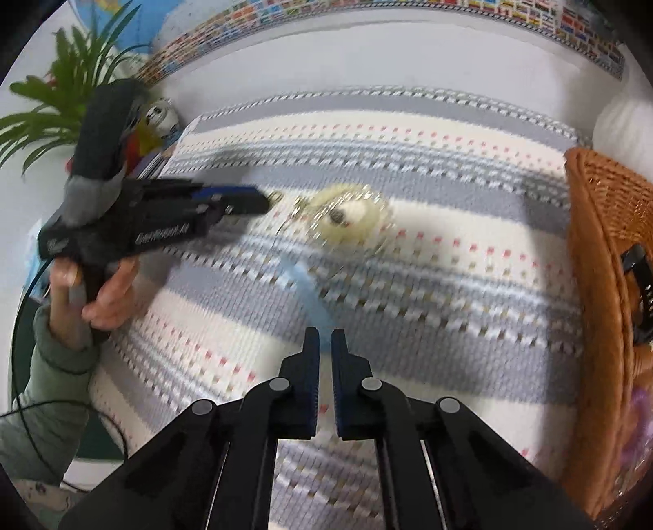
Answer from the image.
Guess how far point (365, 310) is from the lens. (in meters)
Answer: 0.148
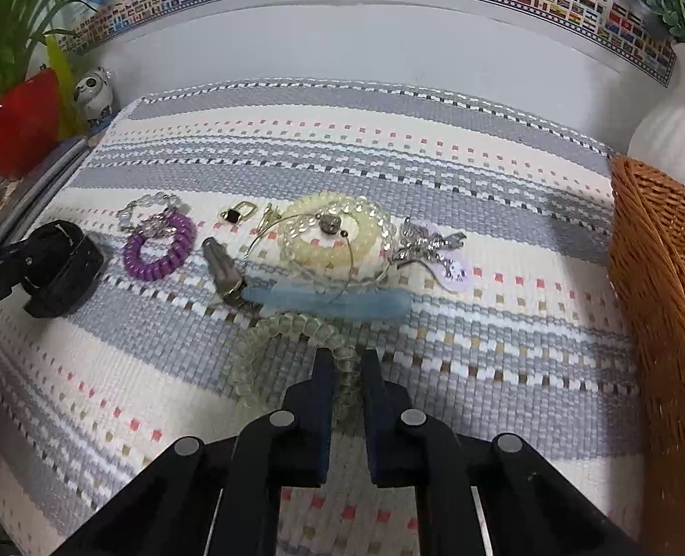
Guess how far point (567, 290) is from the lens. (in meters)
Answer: 0.146
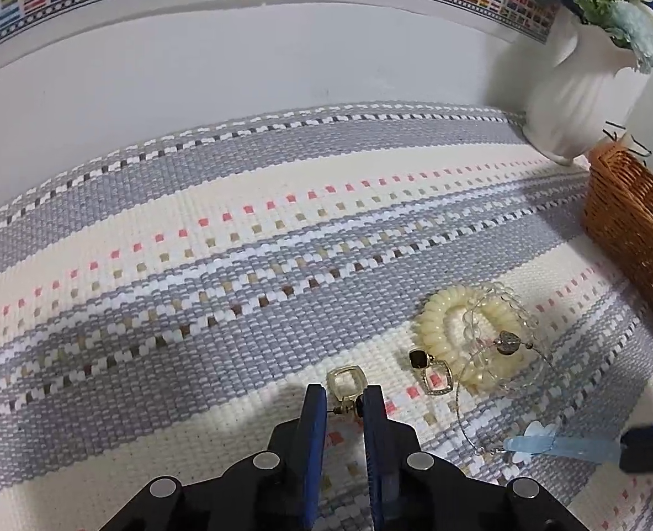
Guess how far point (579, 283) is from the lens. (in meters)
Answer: 0.190
